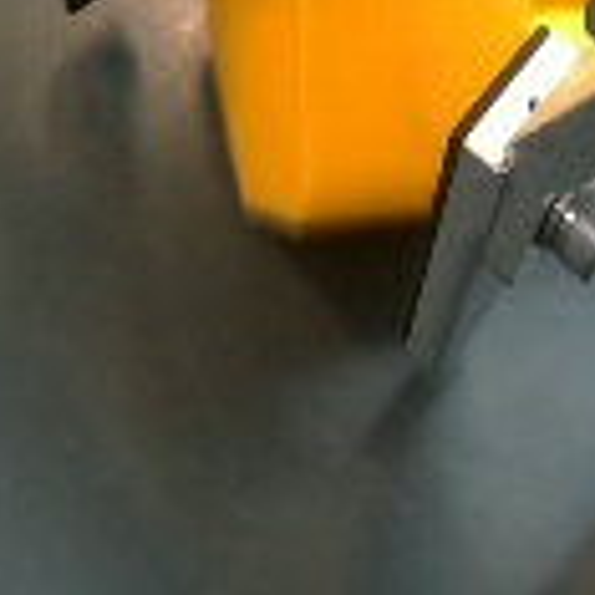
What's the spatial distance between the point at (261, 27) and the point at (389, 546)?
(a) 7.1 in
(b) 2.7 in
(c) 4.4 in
b
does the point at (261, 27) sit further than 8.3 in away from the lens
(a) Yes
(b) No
b
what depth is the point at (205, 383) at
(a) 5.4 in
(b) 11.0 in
a
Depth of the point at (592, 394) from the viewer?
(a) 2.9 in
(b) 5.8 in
b
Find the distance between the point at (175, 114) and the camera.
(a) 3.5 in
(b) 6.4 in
b
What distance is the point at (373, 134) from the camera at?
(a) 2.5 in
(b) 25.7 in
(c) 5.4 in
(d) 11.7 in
c
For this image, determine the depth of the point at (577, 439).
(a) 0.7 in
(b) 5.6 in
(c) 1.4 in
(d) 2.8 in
b
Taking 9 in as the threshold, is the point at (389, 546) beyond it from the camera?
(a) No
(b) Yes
a
